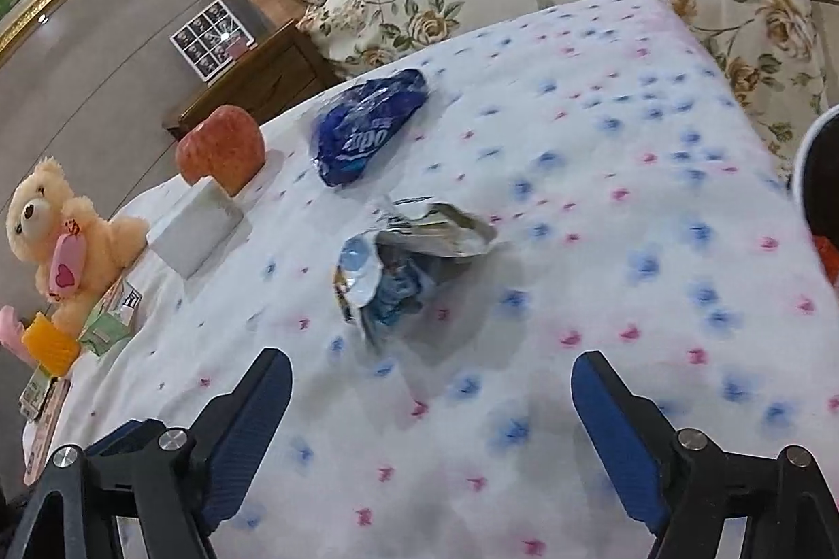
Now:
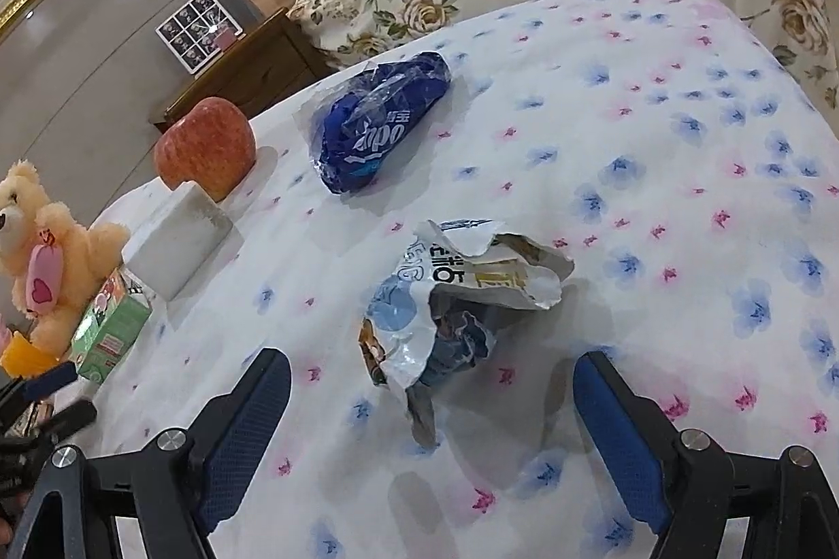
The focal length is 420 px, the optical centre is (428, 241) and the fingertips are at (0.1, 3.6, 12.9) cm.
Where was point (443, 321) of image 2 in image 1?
[392, 266]
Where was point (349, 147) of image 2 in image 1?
[339, 148]
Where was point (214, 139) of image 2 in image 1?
[228, 141]
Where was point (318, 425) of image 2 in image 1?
[304, 361]
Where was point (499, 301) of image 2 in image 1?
[427, 249]
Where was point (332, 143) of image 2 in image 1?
[326, 145]
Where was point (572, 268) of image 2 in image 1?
[496, 233]
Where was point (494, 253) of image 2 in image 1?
[431, 218]
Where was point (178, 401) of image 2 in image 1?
[192, 357]
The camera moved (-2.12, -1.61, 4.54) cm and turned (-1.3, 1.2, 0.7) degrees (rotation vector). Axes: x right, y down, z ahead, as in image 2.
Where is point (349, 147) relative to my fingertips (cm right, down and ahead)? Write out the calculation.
Same point in image 1: (339, 148)
Lens distortion: too large to triangulate
Estimated depth ≈ 20.4 cm
Right of the camera ≈ -4.0 cm
Down from the camera ≈ -4.7 cm
Offset = (right, down, depth) − fingertips = (-4.0, -4.7, 20.4) − (0.1, 3.6, 12.9) = (-4.1, -8.3, 7.5) cm
Between the fingers? no
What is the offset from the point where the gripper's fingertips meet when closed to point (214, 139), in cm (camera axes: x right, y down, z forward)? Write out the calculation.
Same point in image 1: (228, 141)
Lens distortion: too large to triangulate
Estimated depth ≈ 29.4 cm
Right of the camera ≈ -17.0 cm
Down from the camera ≈ -8.0 cm
Offset = (right, down, depth) − fingertips = (-17.0, -8.0, 29.4) − (0.1, 3.6, 12.9) = (-17.1, -11.6, 16.5) cm
Between the fingers? no
